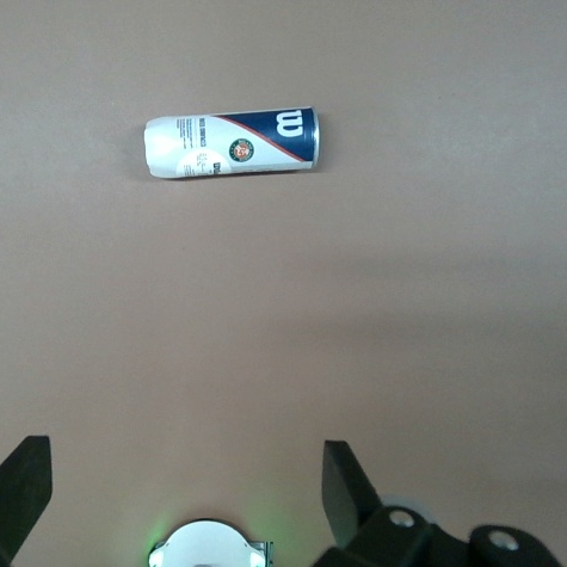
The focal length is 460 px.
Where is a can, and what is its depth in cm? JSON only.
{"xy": [267, 140], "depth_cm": 55.5}
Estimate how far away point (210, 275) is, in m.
0.663
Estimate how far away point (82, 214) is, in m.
0.649
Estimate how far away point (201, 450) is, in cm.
72.0
